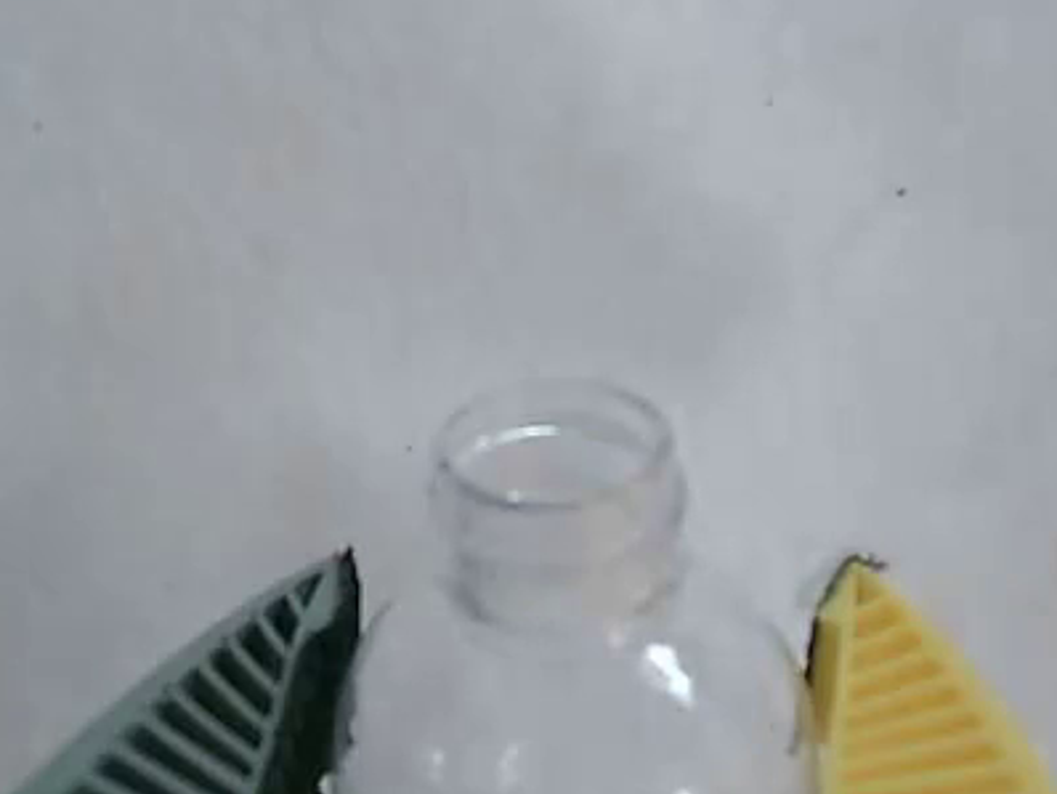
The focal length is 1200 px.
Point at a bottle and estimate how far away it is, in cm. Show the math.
Pixel: (574, 774)
Edge pixels: (343, 711), (806, 711)
Span in pixels = 806 - 343 = 463 px
Real span ≈ 4.4 cm
Distance from the camera = focal length * real span / span in pixels = 1200 * 4.4 / 463 = 11.4 cm
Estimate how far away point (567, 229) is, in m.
0.15
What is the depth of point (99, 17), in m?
0.15
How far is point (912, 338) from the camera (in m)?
0.15
